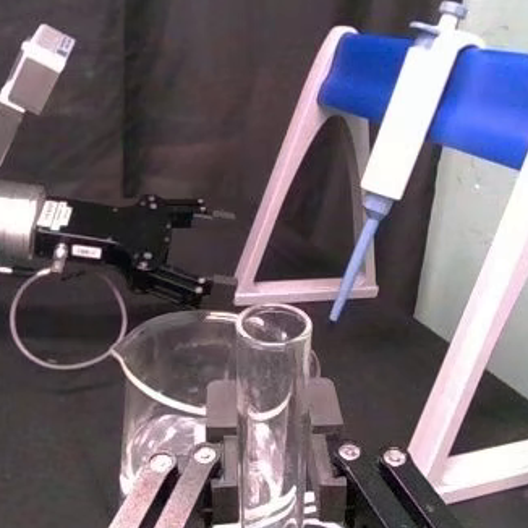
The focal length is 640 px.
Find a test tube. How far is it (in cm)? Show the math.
Location: (264, 412)
Endpoints: (238, 417), (308, 417)
Size in the image = 308 - 238 = 70 px
Actual size ≈ 1.5 cm
Depth = focal length * actual size / size in the image = 640 * 1.5 / 70 = 13.7 cm
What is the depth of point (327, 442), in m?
0.142
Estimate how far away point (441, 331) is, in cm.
103.2
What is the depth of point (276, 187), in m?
0.616
